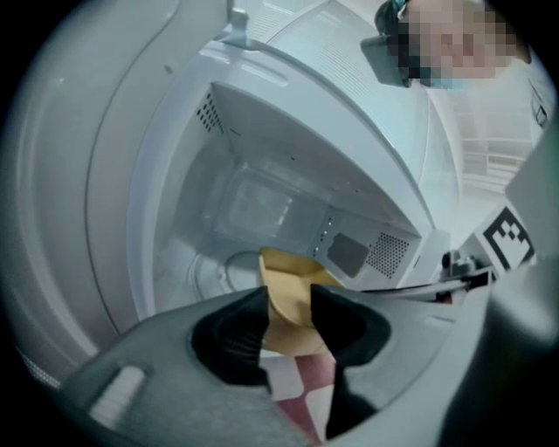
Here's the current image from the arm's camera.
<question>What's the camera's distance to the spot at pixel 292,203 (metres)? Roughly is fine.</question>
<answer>0.35</answer>
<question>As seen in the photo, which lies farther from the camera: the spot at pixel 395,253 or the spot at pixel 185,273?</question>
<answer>spot at pixel 395,253</answer>
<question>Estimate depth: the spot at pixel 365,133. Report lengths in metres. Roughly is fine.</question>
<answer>0.07</answer>
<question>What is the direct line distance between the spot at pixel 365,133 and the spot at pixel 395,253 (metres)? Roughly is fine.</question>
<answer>0.22</answer>
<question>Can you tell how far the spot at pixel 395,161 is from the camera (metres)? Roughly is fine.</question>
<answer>0.09</answer>
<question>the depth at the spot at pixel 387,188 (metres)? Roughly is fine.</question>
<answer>0.09</answer>
